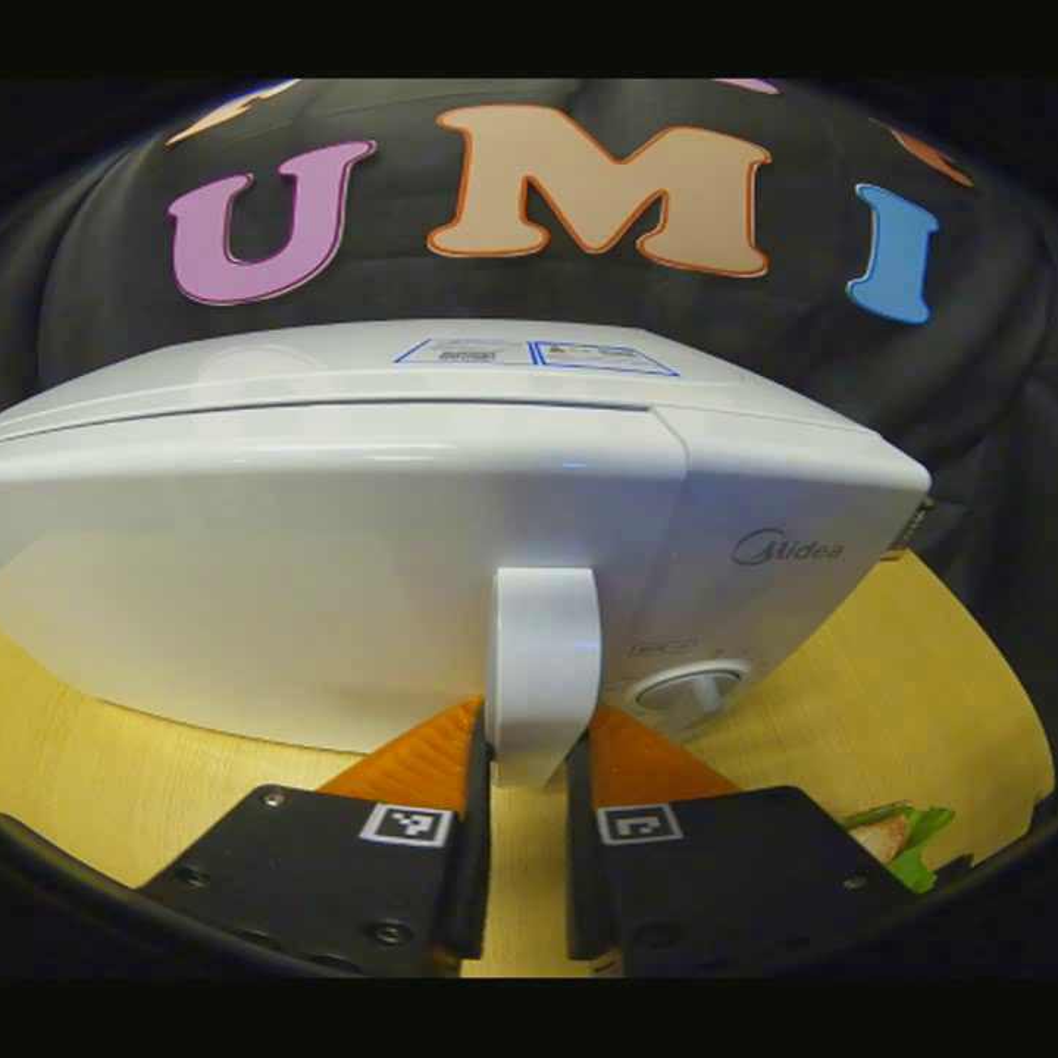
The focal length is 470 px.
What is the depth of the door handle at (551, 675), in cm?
10.8
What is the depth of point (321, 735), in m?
0.199
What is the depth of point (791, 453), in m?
0.099
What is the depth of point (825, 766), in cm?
24.7
